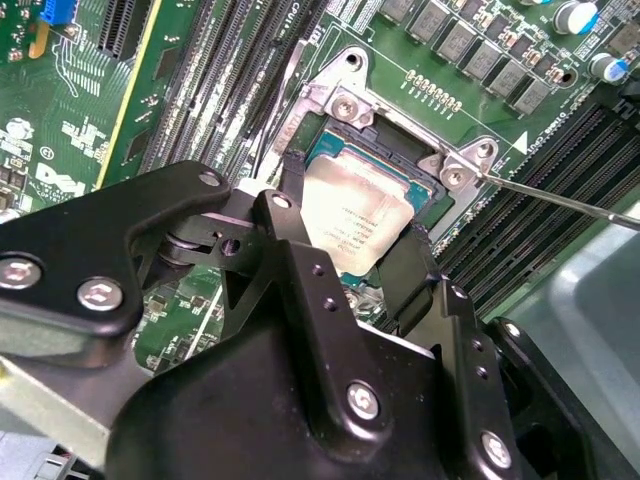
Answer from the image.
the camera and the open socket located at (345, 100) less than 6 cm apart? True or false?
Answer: False.
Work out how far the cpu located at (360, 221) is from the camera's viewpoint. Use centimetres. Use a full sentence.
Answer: From the viewpoint of this photo, the cpu located at (360, 221) is 14.7 cm away.
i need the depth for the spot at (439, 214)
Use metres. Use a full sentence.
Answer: The range from the camera to the spot at (439, 214) is 0.155 m.
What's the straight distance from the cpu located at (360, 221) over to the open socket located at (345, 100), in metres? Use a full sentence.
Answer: The Euclidean distance from the cpu located at (360, 221) to the open socket located at (345, 100) measures 0.043 m.
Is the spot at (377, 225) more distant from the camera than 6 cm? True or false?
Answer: True.
